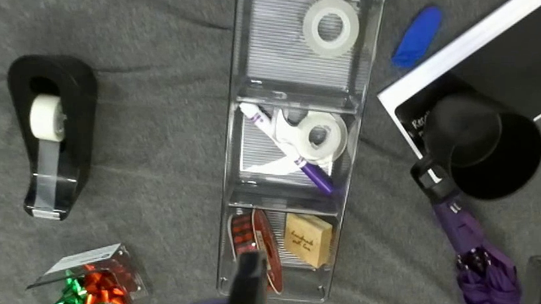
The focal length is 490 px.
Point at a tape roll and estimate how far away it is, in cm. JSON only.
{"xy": [328, 6], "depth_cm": 46.3}
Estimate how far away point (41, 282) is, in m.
0.512
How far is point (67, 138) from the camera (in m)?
0.469
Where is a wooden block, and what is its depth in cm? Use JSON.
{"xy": [307, 236], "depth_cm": 53.5}
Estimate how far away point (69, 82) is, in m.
0.437
